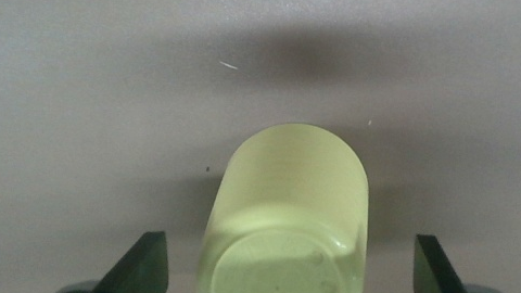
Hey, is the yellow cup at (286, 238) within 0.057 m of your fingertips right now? Yep.
